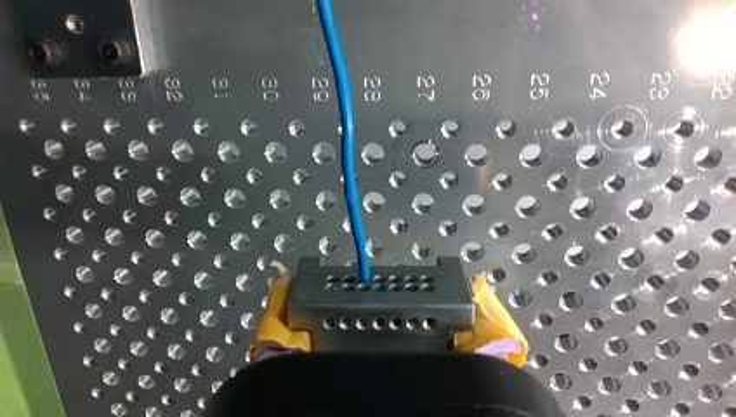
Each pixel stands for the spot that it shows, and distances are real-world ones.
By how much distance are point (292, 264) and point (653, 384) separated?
163 millimetres

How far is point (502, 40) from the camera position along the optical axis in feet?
0.599

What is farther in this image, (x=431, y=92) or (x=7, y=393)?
(x=7, y=393)

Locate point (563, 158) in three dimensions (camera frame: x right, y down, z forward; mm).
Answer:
(71, -24, 194)

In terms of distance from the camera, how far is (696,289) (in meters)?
0.204

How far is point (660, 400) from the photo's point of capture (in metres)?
0.225

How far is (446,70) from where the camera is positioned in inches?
7.45

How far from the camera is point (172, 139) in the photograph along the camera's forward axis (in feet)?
0.710

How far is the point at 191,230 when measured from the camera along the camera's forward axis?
0.231 meters

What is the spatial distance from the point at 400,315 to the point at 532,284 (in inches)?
4.67

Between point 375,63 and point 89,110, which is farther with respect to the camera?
point 89,110

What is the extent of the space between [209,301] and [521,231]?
0.144m

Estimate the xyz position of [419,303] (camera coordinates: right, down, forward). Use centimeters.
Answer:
(1.0, 1.7, 11.2)

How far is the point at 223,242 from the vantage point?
0.757ft

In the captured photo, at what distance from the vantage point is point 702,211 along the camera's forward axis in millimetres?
193

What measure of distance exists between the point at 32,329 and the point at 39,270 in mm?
37

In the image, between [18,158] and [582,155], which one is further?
[18,158]
